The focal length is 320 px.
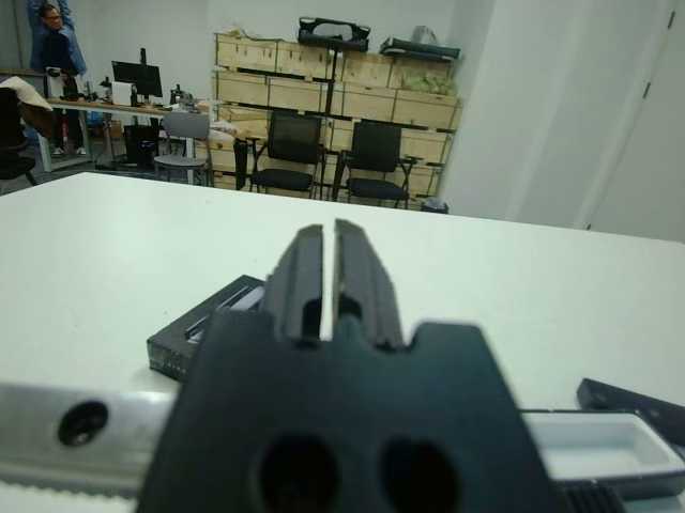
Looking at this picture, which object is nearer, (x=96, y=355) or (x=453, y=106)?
(x=96, y=355)

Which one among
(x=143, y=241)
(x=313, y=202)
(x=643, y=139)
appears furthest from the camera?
(x=643, y=139)

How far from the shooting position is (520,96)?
189.9 centimetres

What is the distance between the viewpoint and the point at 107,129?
10.179ft

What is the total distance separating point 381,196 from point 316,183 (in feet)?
1.680

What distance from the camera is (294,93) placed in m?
2.166

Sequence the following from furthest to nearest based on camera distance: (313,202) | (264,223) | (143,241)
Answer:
(313,202), (264,223), (143,241)

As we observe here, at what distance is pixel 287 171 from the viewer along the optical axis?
2.085 metres

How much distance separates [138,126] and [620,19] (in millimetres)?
3554

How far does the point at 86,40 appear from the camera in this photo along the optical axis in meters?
3.007

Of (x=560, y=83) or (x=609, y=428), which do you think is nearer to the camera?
(x=609, y=428)

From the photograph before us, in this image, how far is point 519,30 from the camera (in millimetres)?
1781

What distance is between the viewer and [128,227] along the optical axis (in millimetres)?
438

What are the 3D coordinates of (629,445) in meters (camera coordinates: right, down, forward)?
(0.196, 0.120, 0.194)

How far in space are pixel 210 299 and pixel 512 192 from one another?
2.350m

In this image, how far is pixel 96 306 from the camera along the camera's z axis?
275 millimetres

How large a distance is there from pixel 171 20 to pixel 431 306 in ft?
12.505

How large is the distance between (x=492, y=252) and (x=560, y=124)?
6.268 ft

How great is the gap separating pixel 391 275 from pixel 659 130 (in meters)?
1.961

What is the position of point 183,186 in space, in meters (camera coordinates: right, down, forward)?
(-0.289, -0.148, 0.652)

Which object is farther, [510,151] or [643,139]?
[510,151]

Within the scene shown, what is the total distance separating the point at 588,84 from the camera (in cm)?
172.3

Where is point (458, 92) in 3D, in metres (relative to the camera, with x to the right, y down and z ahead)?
(0.902, -1.111, 2.108)
